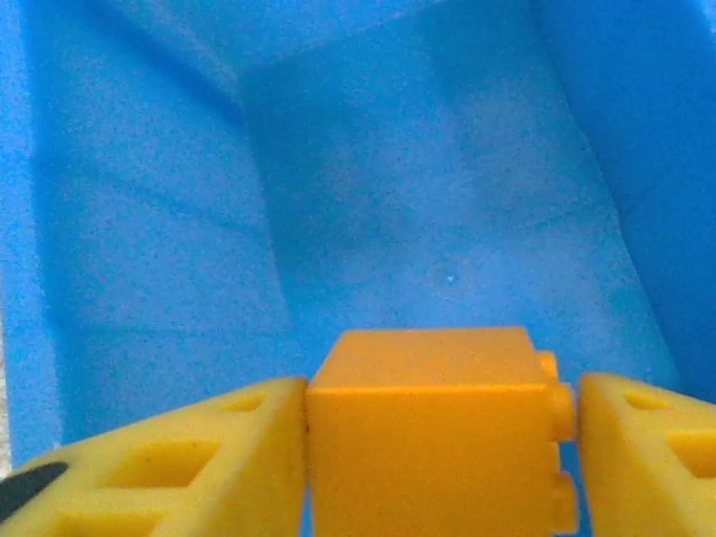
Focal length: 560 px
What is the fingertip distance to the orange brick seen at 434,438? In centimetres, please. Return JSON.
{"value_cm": 1}
